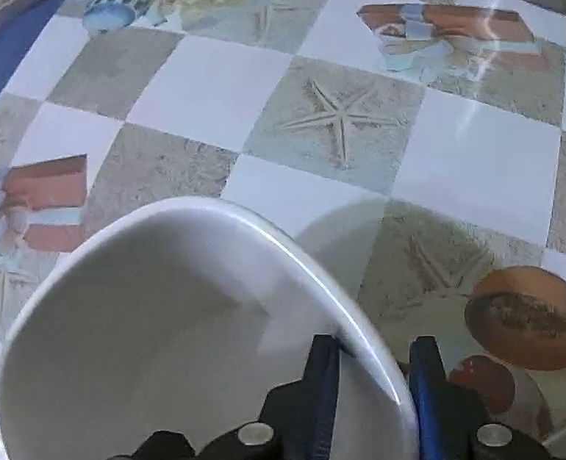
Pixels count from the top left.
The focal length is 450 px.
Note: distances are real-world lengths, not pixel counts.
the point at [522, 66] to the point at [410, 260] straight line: 12.0 centimetres
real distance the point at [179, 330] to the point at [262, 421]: 8.2 centimetres
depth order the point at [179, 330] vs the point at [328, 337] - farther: the point at [179, 330]
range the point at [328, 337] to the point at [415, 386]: 2.7 centimetres
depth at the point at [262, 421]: 8.8 centimetres
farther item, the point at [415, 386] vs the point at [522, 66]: the point at [522, 66]
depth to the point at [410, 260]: 16.7 centimetres
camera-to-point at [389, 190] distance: 17.8 centimetres
